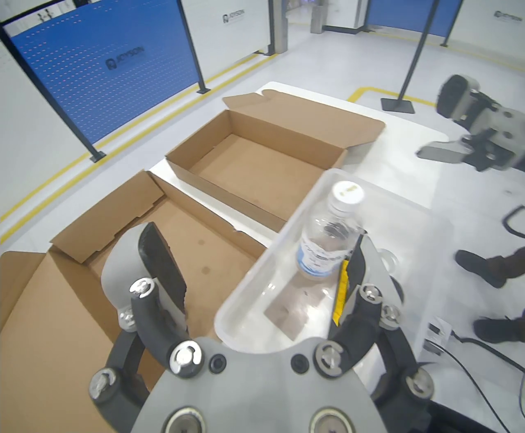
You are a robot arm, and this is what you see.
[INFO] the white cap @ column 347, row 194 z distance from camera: 18cm
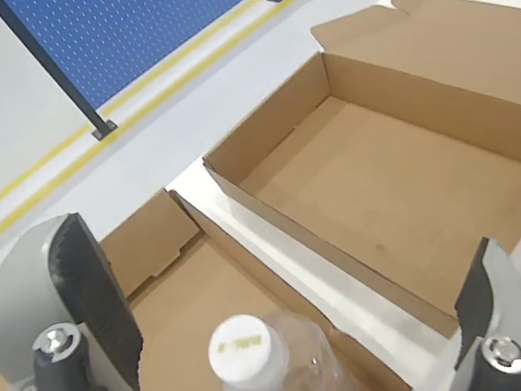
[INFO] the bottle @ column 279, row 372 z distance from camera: 17cm
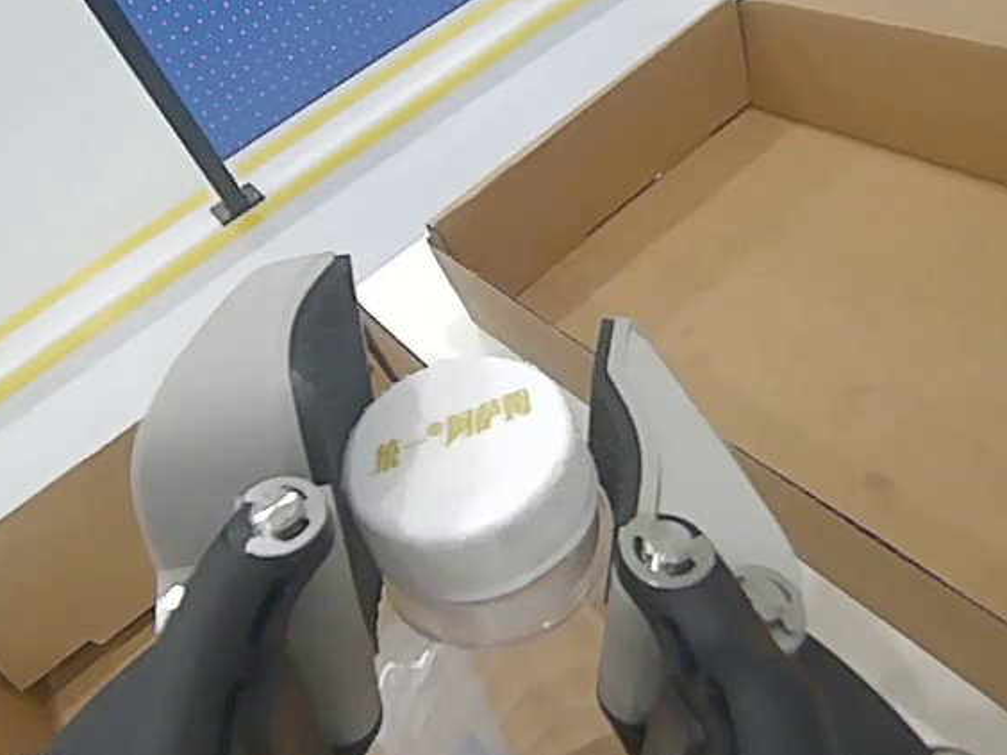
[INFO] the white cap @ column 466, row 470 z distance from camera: 11cm
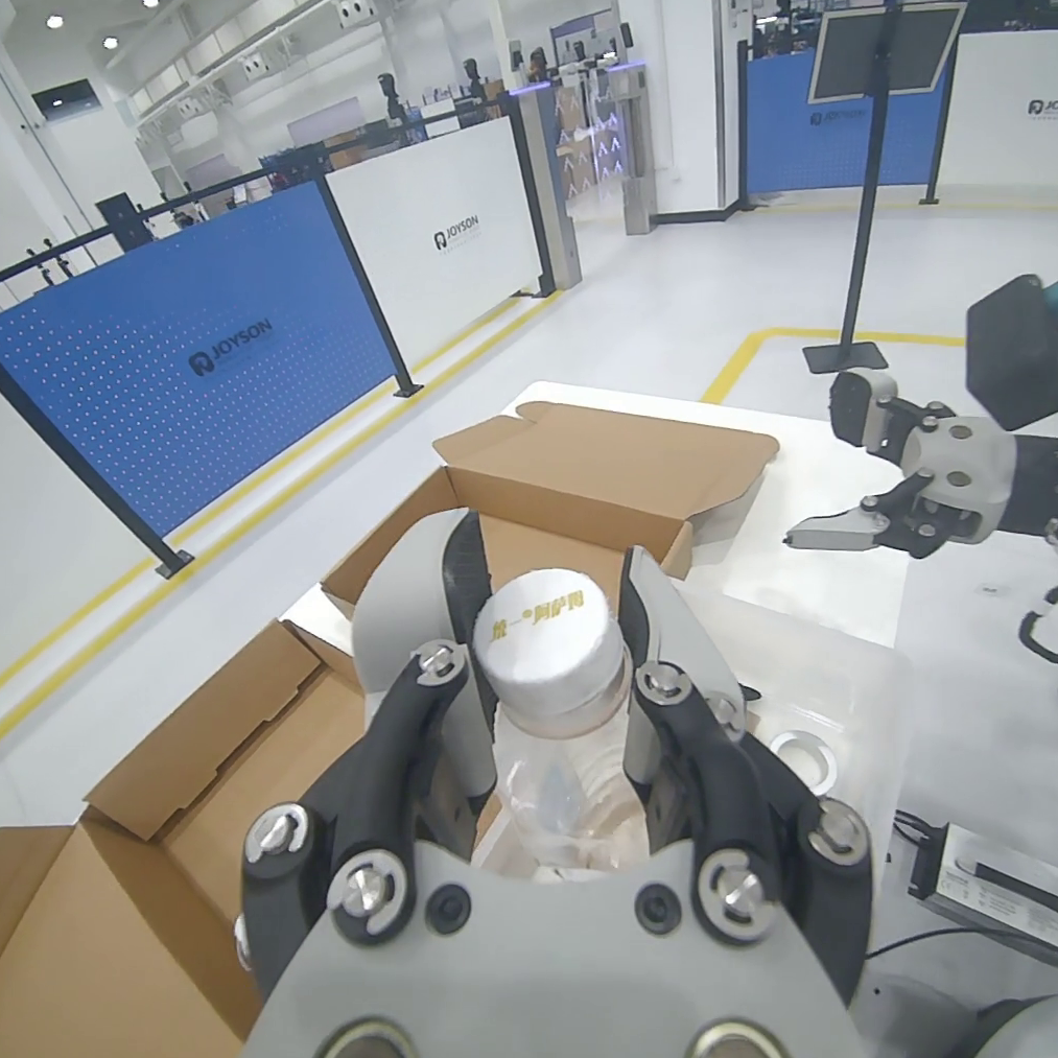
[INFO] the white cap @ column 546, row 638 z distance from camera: 11cm
